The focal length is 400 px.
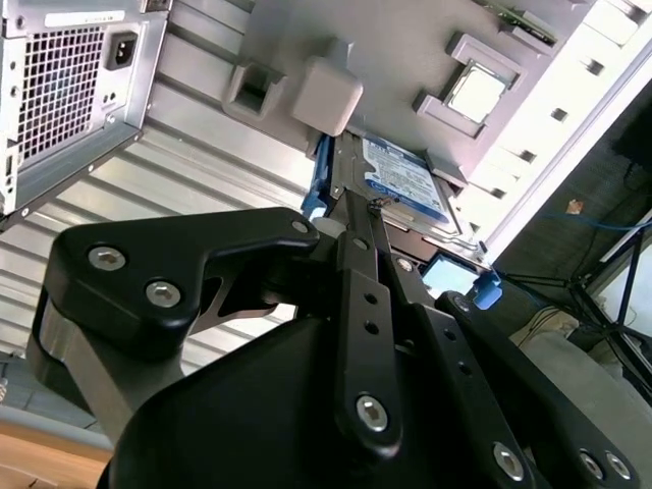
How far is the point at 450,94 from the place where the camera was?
30.5 centimetres

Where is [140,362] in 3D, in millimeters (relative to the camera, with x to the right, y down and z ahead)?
(-33, 21, 71)

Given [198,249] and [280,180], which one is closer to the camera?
[198,249]

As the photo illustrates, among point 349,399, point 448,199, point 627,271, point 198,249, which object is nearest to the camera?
point 349,399

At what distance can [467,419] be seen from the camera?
0.070 meters

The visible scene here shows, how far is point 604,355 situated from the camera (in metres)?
1.430

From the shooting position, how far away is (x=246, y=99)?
29.8 cm

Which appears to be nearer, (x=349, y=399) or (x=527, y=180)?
(x=349, y=399)

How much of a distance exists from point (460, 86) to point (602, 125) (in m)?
0.132

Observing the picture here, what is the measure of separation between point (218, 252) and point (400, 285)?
2.03 inches

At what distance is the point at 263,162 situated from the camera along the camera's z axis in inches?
14.15

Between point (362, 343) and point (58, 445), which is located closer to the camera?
point (362, 343)

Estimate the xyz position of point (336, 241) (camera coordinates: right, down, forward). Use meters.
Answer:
(0.004, 0.000, 0.121)

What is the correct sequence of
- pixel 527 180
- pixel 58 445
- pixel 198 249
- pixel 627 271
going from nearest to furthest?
pixel 198 249 < pixel 527 180 < pixel 58 445 < pixel 627 271

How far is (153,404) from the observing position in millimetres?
58

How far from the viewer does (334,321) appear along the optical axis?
0.285 feet

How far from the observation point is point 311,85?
0.185 metres

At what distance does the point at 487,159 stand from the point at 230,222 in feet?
0.997

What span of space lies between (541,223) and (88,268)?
4.658ft

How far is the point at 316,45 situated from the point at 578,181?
118.5 centimetres

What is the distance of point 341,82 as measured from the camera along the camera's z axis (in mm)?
184

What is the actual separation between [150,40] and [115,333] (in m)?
0.298

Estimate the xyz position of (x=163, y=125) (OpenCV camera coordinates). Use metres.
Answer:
(-0.139, -0.100, 0.346)
